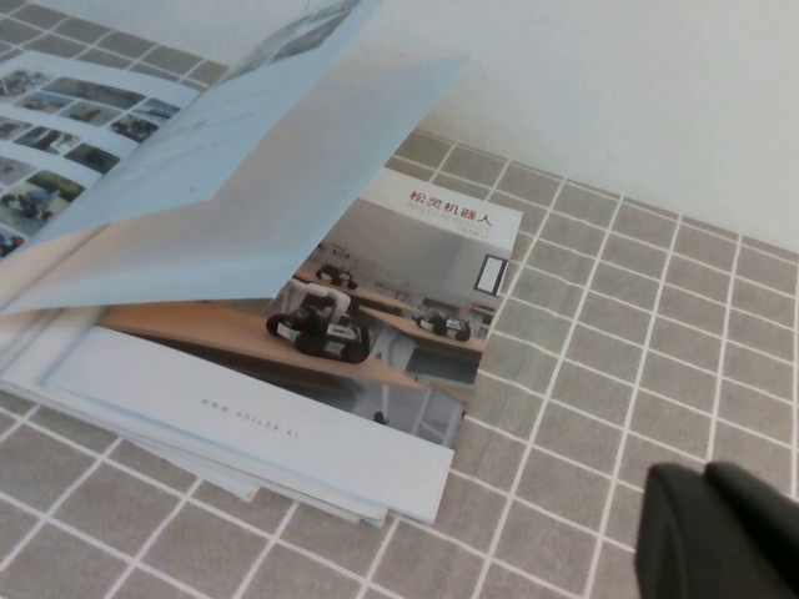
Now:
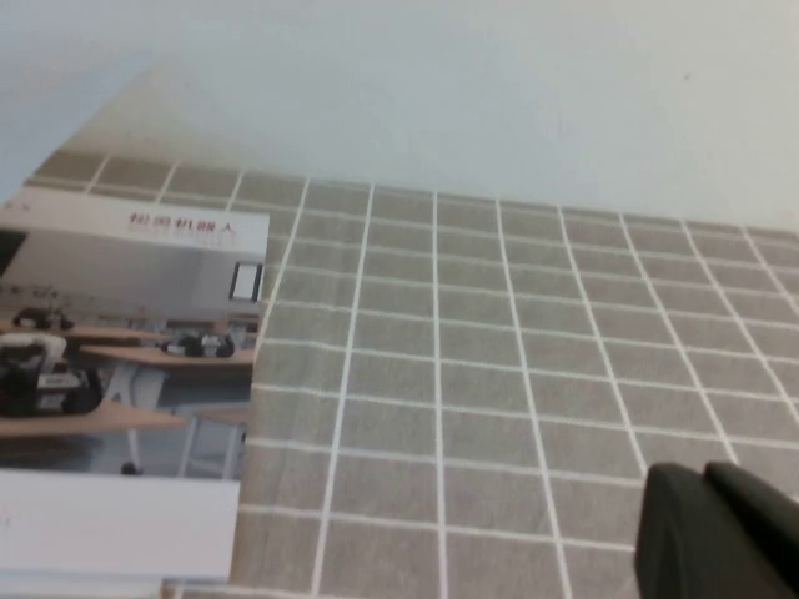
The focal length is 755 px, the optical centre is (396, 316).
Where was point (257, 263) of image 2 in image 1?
[503, 259]
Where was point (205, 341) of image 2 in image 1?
[449, 323]
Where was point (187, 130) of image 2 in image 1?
[471, 117]
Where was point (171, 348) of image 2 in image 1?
[423, 323]
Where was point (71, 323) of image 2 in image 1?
[356, 284]
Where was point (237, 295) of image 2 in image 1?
[481, 286]
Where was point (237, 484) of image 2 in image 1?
[452, 452]
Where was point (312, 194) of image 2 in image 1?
[564, 195]
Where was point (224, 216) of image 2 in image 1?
[484, 206]
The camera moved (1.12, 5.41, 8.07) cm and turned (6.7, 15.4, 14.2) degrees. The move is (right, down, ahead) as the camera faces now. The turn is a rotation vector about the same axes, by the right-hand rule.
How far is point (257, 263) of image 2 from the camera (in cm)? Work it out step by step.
Same point in image 1: (503, 259)
Lens distortion: small
Corrected for the turn = (503, 259) rotated by (-6.7, -15.4, -14.2) degrees = (294, 348)
Disparity in y = 348 - 263 = 85 px
Pixels from centre = 348 - 316 = 32 px
Depth = (focal length * move down - pixels from centre * move ahead) / disparity = (755 * 5.41 - 32 * 8.07) / 85 = (4084.55 - 258.24) / 85 = 3826.31 / 85 = 45.0 cm
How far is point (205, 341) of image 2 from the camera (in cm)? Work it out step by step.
Same point in image 1: (449, 323)
Lens distortion: small
Corrected for the turn = (449, 323) rotated by (-6.7, -15.4, -14.2) degrees = (257, 424)
Disparity in y = 424 - 341 = 83 px
Pixels from centre = 424 - 316 = 108 px
Depth = (focal length * move down - pixels from centre * move ahead) / disparity = (755 * 5.41 - 108 * 8.07) / 83 = (4084.55 - 871.56) / 83 = 3212.99 / 83 = 38.7 cm
